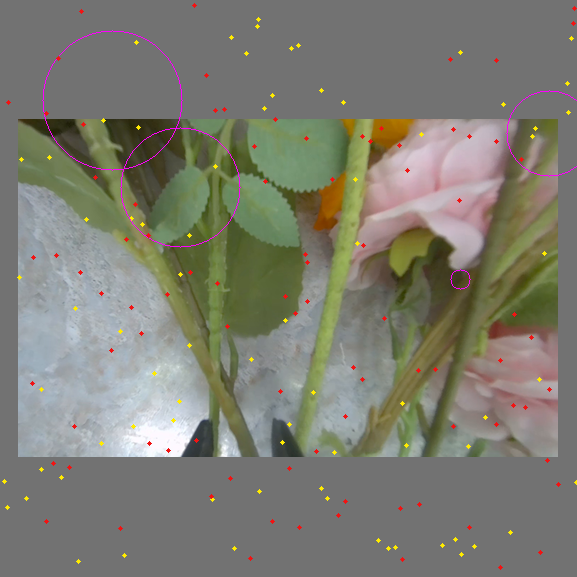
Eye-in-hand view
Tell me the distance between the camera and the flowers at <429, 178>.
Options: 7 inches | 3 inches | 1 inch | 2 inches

3 inches

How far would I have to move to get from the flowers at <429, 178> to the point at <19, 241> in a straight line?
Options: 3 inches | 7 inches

7 inches

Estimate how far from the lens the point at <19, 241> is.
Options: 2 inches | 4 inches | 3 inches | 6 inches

4 inches

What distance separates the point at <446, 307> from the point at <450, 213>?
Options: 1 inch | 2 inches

1 inch

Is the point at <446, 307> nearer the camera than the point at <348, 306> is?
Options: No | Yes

Yes

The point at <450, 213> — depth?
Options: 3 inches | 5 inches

3 inches

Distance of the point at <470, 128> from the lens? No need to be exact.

3 inches

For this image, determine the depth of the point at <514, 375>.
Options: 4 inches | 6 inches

4 inches

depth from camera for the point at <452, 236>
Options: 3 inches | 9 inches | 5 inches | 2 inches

3 inches

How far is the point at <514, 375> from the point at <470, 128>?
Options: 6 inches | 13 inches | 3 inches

3 inches

